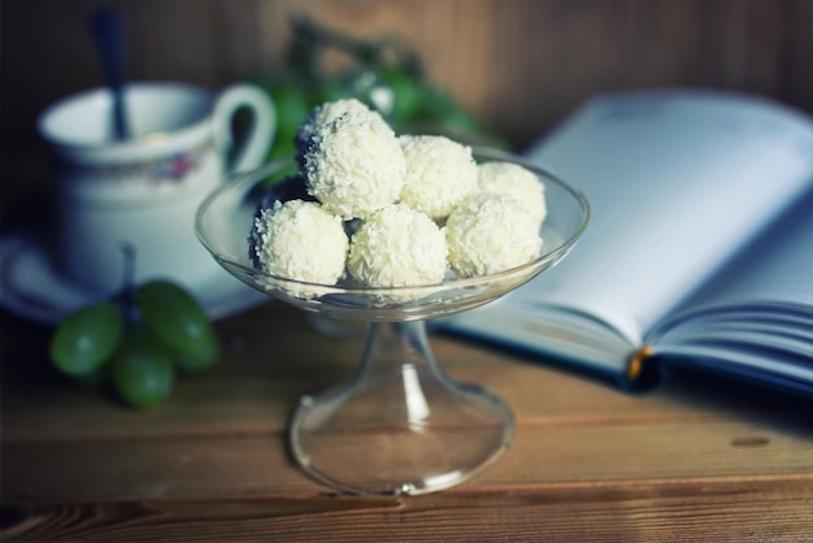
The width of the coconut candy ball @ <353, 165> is 3.0 centimeters.
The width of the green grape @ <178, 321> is 1.8 centimeters.
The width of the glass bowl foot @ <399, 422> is 7.2 centimeters.
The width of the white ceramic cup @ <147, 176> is 8.3 centimeters.
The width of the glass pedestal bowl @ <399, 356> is 11.9 centimeters.
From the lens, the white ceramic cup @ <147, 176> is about 51.0 centimeters away.
